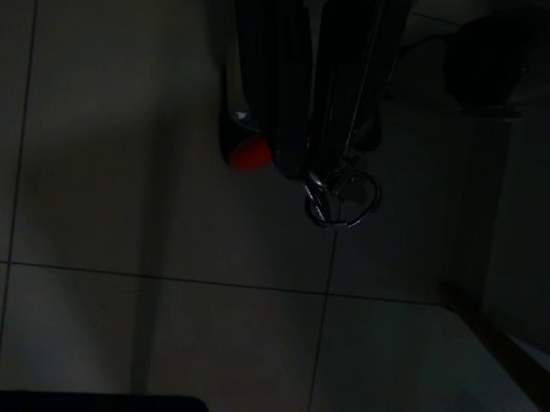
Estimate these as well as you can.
Question: Need depth of point 149,384 from the camera. [mm] Tell me briefly.
Answer: Approximately 672 millimeters.

Question: What depth does the camera see point 473,320 at in mm? Tell me briefly.
Answer: Estimated at 613 millimeters.

Question: how far is point 13,152 from point 215,298 in real life
[mm] Answer in a sentence.
Answer: I get 458 millimeters.

Question: What's the distance to point 16,103 from the camera position in mm? Tell me briefly.
Answer: Roughly 602 millimeters from the viewpoint.

Question: Is point 215,298 less than 1600 millimeters out from the lens? Yes or no?
Answer: yes

